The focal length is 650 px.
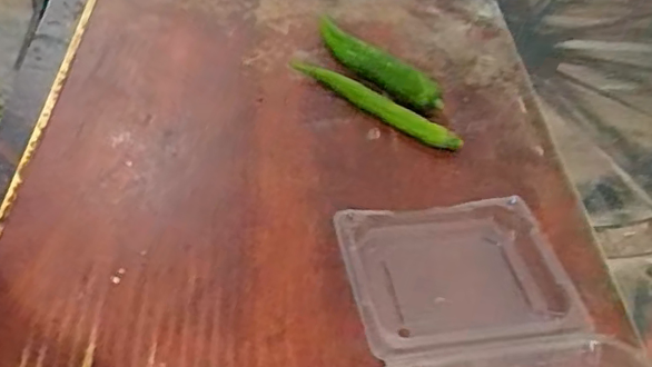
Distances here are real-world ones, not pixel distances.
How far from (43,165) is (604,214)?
0.418 metres

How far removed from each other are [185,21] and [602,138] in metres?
0.398

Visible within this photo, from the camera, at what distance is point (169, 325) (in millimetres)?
379

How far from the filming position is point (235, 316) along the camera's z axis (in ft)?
1.274

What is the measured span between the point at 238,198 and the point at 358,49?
18.8 centimetres

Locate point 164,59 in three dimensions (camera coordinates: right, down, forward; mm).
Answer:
(-145, -111, 579)

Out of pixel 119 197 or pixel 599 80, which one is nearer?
pixel 119 197

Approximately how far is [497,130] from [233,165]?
0.743 feet

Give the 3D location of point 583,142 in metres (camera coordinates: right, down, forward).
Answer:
(0.219, -0.035, 0.552)

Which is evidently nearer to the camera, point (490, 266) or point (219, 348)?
point (219, 348)

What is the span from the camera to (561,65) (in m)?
0.625

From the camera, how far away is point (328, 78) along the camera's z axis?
0.556 m

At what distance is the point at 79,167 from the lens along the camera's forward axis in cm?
46.5

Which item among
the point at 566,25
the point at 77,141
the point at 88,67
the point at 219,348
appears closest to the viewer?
the point at 219,348

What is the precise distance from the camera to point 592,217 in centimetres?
48.8

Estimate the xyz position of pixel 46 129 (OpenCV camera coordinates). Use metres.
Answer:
(-0.212, -0.041, 0.491)

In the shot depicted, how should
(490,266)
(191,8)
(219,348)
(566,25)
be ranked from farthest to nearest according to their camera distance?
(566,25), (191,8), (490,266), (219,348)

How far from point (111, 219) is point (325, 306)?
0.510 feet

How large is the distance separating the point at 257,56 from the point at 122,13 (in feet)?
0.508

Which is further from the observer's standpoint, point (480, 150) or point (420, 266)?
point (480, 150)

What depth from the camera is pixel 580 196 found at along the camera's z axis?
507 mm

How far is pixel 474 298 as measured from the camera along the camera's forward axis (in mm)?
398

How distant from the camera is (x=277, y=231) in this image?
44.4cm
